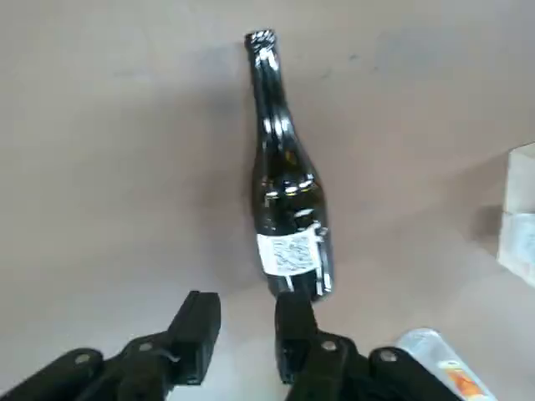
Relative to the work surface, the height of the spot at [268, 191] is 54 millimeters.
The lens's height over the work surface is 366 millimeters.
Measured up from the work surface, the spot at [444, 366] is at 79 millimeters.
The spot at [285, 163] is 47 millimeters above the work surface.
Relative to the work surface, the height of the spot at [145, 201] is 0 millimeters.
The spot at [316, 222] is 76 millimeters above the work surface.
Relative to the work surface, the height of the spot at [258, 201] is 47 millimeters.
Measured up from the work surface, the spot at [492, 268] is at 0 millimeters.
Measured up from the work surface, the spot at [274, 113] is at 35 millimeters.
